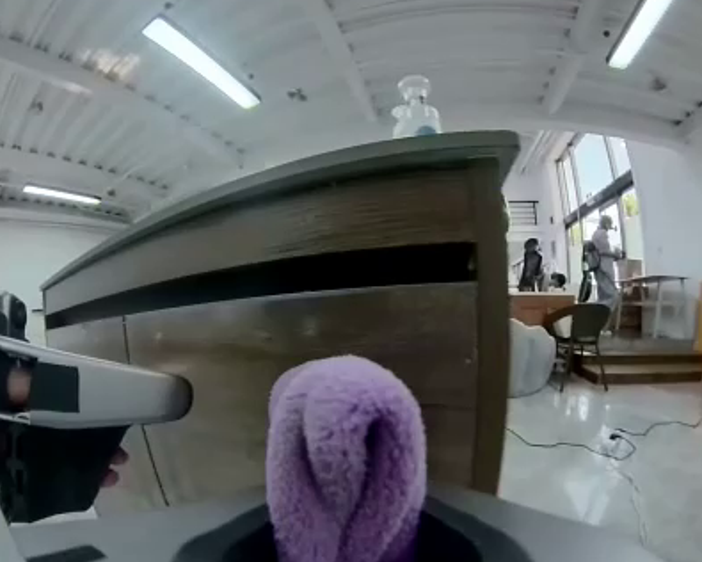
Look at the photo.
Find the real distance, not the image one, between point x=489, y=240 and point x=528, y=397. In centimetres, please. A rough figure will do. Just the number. 210
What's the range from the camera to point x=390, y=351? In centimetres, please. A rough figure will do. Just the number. 16
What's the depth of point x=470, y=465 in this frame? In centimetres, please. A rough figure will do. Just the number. 14
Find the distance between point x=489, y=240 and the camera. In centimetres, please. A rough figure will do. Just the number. 15
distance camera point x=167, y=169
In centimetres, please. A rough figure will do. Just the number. 361
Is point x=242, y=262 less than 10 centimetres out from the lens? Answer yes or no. no
